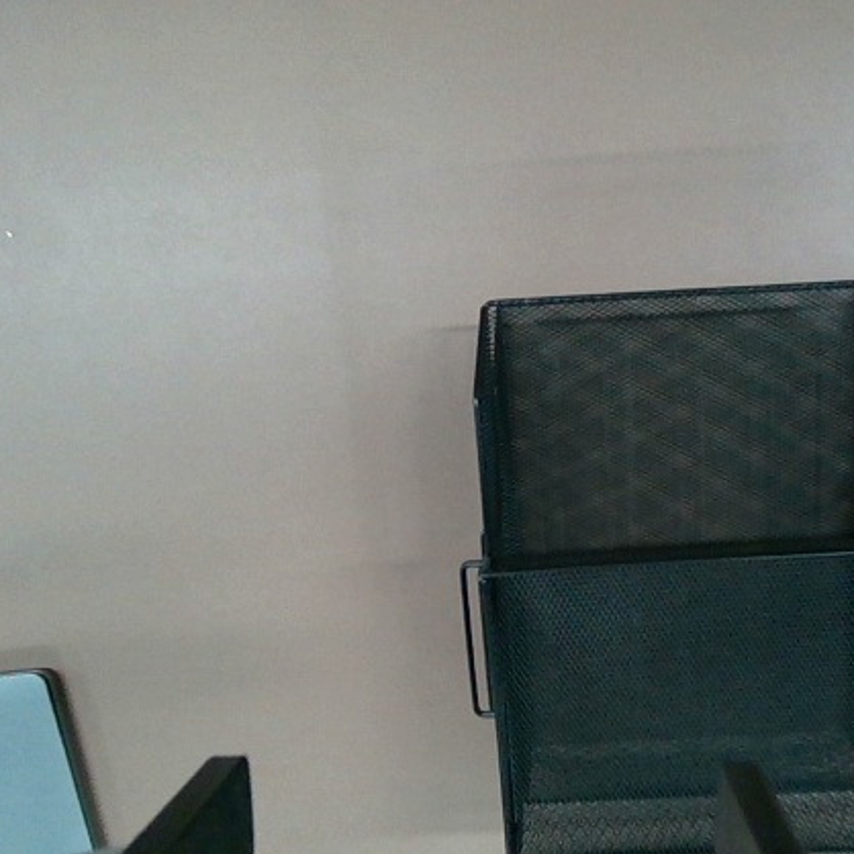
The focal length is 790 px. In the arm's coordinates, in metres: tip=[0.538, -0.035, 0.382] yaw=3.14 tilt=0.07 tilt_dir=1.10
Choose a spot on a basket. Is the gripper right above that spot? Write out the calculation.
Basket: pixel (677, 448)
Spot straight below the gripper: (541, 478)
Error right in the image ≈ 0.092 m
Error up in the image ≈ 0.021 m
Image right, in the arm's axes = (cos(yaw), sin(yaw)) = (cos(3.14), sin(3.14)) = (-1.000, 0.002)
Image up, in the arm's axes = (-sin(yaw), cos(yaw)) = (-0.002, -1.000)
Move = error right × image right + error up × image up = 0.092 × (-1.000, 0.002) + 0.021 × (-0.002, -1.000) = (-0.092, -0.021) m
Target = tip + move = (0.538, -0.035) + (-0.092, -0.021) = (0.446, -0.056) m
Distance to move = √((-0.092)² + (-0.021)²) = 0.094 m
Lined up (within 0.02 m)? 0.094 ≥ 0.02, so no
